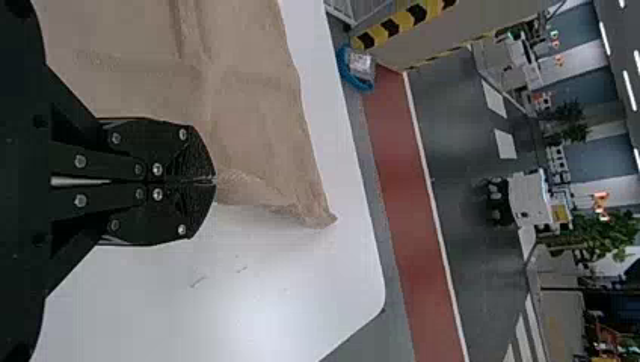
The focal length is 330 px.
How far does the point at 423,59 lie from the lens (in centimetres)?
268.6

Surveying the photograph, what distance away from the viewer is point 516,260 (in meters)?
5.17

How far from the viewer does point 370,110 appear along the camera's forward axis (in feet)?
7.86

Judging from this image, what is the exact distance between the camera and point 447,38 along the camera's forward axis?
237.6cm

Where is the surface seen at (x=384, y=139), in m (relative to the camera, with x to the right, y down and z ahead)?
(0.444, -0.301, 2.461)

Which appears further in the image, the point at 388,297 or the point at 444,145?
the point at 444,145

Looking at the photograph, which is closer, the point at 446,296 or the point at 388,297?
the point at 388,297

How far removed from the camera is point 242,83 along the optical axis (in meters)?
0.38

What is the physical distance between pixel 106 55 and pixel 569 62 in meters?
13.10

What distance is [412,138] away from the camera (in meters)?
2.90

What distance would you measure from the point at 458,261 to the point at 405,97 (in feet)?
5.42

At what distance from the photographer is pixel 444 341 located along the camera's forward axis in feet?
8.45

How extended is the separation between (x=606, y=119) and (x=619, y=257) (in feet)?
19.45

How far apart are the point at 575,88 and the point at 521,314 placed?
31.350 feet

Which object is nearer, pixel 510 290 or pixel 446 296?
pixel 446 296

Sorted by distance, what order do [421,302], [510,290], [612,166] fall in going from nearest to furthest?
[421,302], [510,290], [612,166]

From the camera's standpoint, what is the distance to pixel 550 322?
19.040ft

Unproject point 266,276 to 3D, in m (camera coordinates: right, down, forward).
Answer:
(-0.065, 0.108, 0.362)

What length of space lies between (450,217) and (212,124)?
324.9cm

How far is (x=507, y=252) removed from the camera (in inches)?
189.17

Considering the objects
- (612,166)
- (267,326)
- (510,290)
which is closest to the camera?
(267,326)

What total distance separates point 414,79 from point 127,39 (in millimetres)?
3286

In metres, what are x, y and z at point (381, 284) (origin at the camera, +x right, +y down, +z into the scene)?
(0.092, 0.172, 0.536)
